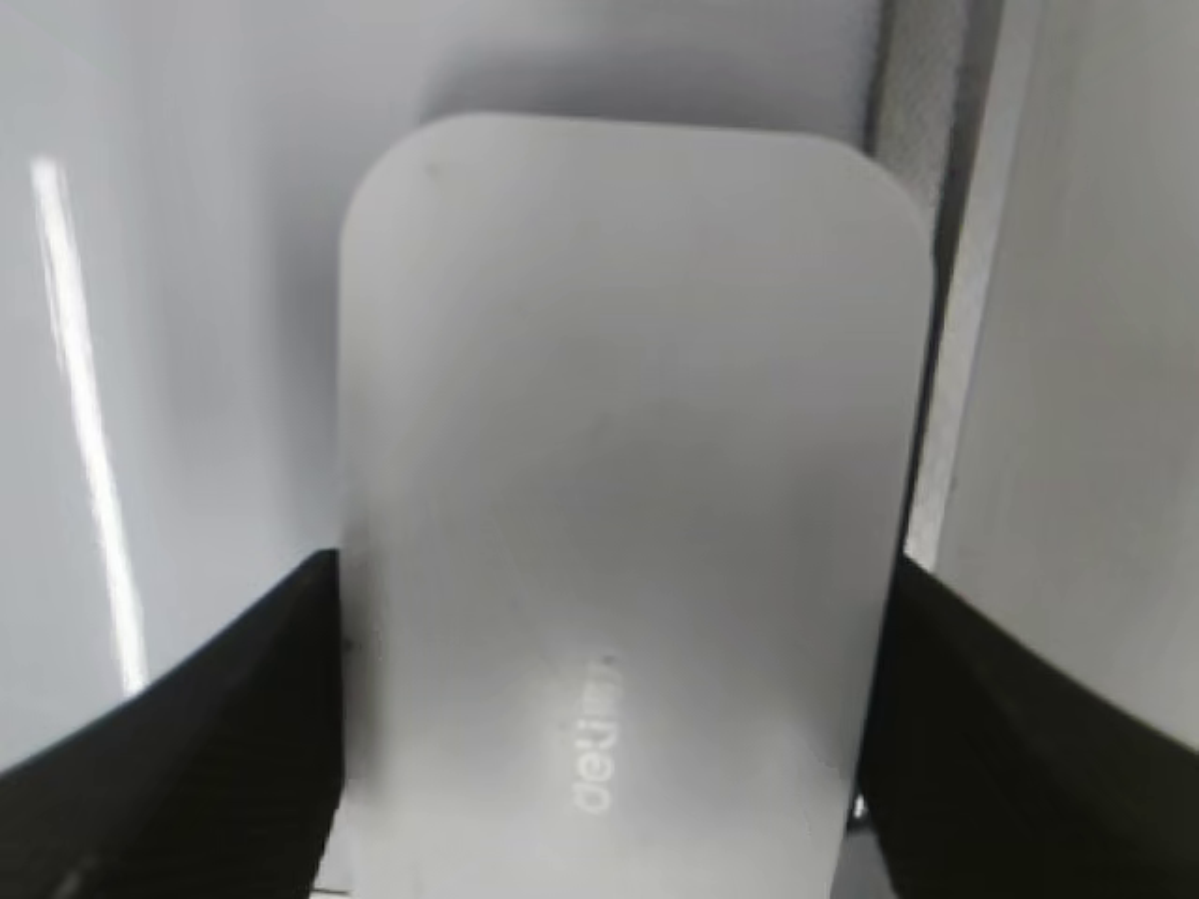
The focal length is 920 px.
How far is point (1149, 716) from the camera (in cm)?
15.3
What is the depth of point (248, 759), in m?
0.081
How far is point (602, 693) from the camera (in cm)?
10.4
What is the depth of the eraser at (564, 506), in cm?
9.9
